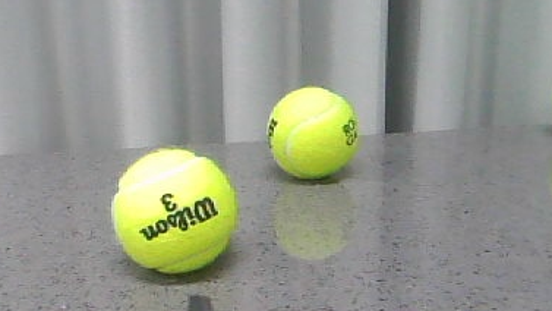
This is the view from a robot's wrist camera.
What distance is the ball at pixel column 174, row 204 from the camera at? From where the picture was taken, the ball at pixel column 174, row 204 is about 0.364 m away.
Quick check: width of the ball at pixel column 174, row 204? For the ball at pixel column 174, row 204, the width is 0.065 m.
